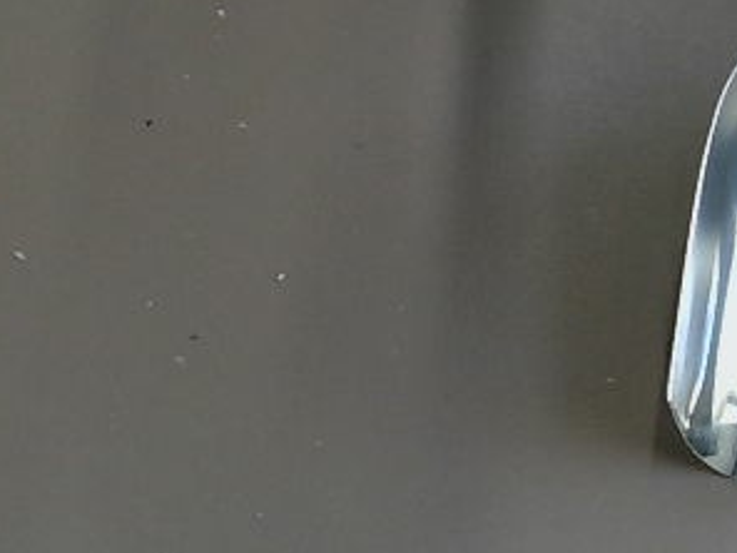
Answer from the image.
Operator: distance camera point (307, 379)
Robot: I'd say 36 cm.
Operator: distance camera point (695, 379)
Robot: I'd say 33 cm.
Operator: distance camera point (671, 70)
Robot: I'd say 37 cm.
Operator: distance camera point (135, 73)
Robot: I'd say 39 cm.
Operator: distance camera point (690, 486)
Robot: I'd say 34 cm.
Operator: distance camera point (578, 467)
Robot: I'd say 35 cm.
